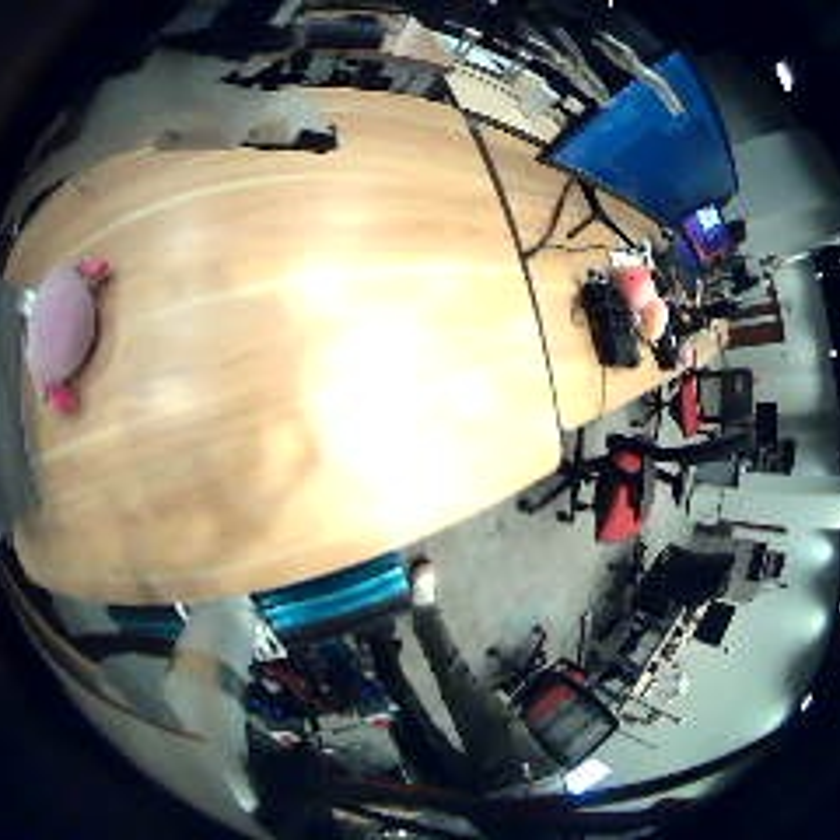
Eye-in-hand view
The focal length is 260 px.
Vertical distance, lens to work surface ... 11.4 in
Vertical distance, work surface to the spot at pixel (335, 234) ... 0.0 in
